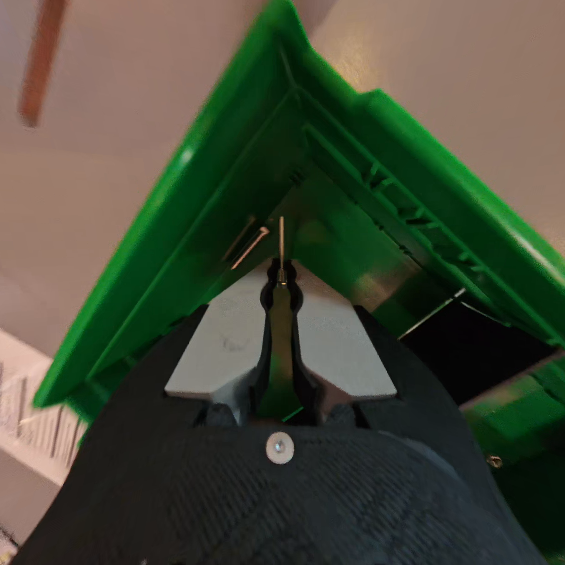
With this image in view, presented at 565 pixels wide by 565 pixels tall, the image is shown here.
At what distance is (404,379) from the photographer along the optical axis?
6.8 centimetres

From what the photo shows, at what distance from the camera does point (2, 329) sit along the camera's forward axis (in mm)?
282

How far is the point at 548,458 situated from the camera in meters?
0.168

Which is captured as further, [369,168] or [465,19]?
[465,19]

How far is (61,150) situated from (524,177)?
338mm

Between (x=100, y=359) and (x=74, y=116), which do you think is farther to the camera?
(x=74, y=116)

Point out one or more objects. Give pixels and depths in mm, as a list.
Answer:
- thin metal bolt (281, 235): 138 mm
- green bin (214, 183): 95 mm
- black divider (477, 351): 113 mm

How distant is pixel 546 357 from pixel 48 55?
1.167ft

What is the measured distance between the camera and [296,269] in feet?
0.390

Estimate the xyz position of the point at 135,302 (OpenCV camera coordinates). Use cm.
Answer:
(-7.5, 1.0, 12.2)

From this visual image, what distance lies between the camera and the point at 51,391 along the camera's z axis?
0.405 feet

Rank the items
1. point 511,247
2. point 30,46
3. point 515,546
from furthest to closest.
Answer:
point 30,46
point 511,247
point 515,546

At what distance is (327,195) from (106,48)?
192 millimetres

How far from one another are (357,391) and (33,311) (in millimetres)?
355

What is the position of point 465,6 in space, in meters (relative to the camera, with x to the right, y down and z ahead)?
(0.097, -0.145, 0.125)

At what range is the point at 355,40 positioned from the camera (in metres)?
0.139

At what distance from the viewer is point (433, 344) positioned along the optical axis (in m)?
0.140

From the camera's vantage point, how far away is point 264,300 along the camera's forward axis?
0.103 metres
